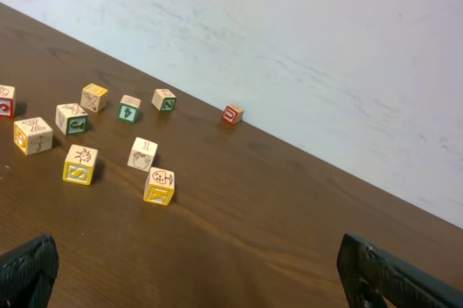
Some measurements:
- What's the grasp width for the bird block at x=82, y=155?
- Approx. 30 millimeters
- What's the as-the-crow-flies distance from the bird block at x=82, y=155 to the dog block at x=144, y=148?
- Approx. 80 millimeters
- I'd like to know the width of the yellow cube at x=159, y=182.
- Approx. 34 millimeters
- I'm curious how wide the dog block at x=144, y=148 is.
- Approx. 31 millimeters
